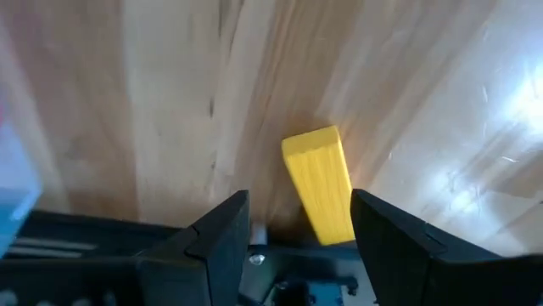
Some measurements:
Wider than 4 centimetres? I mean the yellow bar block. Reply YES or NO.
NO

Let me know the depth of the yellow bar block. In centimetres, please.
~15.3 centimetres

